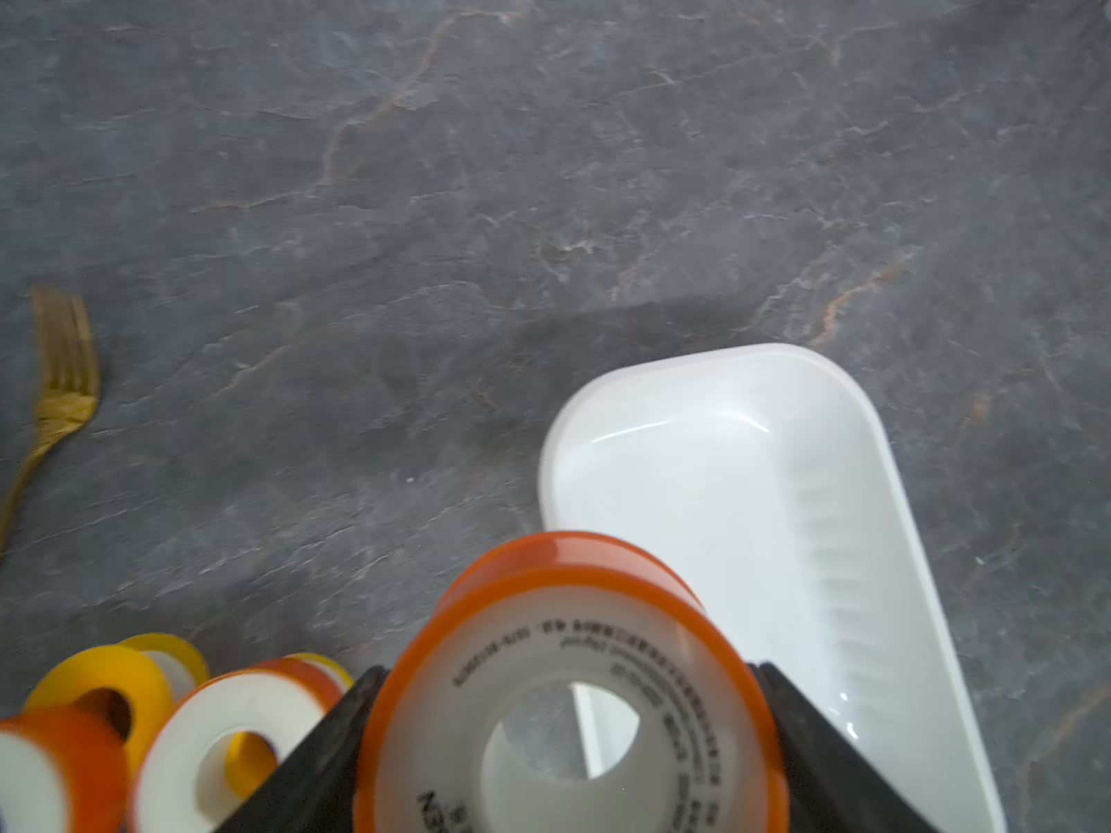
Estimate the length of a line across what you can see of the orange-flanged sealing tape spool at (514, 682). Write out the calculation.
Actual span ≈ 5.8 cm
Endpoints: (385, 682), (756, 682)
Span in the image = 756 − 385 = 371 px
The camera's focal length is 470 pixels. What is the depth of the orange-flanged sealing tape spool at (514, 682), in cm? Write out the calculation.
Distance from the camera = focal length × actual span ÷ span in the image = 470 × 5.8 ÷ 371 = 7.3 cm
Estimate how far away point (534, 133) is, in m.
0.302
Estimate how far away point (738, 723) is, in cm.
7.2
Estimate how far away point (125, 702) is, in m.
0.209
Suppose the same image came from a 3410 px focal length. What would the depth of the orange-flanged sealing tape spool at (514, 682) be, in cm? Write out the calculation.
Distance from the camera = focal length × actual span ÷ span in the image = 3410 × 5.8 ÷ 371 = 53.3 cm
